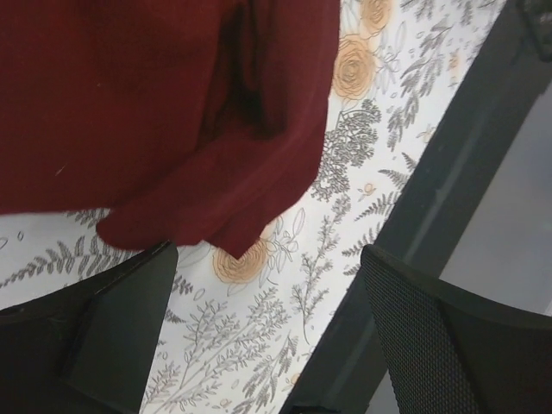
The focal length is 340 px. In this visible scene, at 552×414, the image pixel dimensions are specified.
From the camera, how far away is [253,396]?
10.68 inches

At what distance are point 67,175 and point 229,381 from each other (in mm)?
201

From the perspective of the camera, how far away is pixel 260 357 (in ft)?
0.860

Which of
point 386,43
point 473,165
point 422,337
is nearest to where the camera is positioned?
point 422,337

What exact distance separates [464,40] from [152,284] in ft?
0.996

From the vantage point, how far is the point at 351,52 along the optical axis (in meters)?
0.223

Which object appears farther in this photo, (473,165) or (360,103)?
(473,165)

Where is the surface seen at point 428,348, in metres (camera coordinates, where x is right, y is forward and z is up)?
(0.040, 0.085, -0.035)

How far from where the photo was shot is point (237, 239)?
20.9 cm

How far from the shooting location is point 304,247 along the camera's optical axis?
0.825 feet

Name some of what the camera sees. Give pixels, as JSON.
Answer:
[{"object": "shirt", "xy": [165, 111]}]

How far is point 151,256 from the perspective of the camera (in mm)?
123

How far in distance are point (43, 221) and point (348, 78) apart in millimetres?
199

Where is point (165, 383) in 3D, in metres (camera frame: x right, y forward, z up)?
(-0.070, 0.225, -0.116)

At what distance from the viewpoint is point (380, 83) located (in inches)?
9.57

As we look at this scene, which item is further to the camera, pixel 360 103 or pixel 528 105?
pixel 528 105

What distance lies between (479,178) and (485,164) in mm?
15

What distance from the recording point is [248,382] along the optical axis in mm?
264
